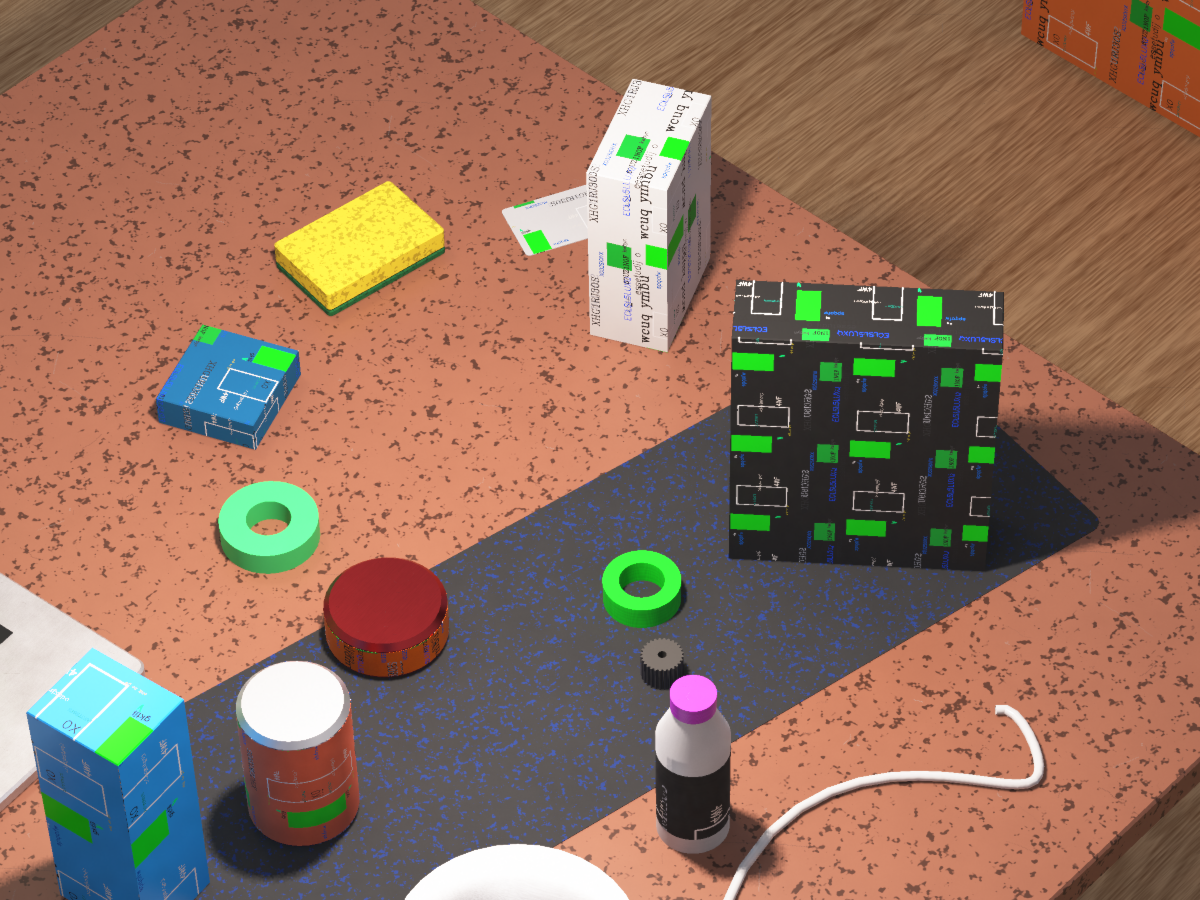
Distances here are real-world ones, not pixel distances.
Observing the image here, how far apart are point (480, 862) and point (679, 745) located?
160mm

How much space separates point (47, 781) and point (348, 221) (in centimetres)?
63.5

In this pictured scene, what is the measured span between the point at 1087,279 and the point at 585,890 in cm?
149.3

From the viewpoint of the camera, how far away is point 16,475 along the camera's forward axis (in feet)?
9.546

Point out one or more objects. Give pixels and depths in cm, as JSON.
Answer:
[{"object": "box", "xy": [228, 386], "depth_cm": 292.9}]

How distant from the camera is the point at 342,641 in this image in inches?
108.69

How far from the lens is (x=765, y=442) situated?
2754 millimetres

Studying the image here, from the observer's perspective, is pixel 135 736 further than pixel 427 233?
No

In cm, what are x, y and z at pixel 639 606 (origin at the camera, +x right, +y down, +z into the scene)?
(2.7, 10.7, 279.2)

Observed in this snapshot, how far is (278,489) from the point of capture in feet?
9.420

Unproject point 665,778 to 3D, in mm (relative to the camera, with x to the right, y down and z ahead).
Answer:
(42, 212, 2627)

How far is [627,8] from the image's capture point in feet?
13.963

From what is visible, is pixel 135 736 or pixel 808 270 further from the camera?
pixel 808 270

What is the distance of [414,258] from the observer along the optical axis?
303.5 centimetres

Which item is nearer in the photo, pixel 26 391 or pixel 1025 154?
pixel 26 391

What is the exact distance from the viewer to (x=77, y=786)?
2.540 metres

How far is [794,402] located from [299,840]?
17.28 inches

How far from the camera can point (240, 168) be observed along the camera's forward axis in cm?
312.2
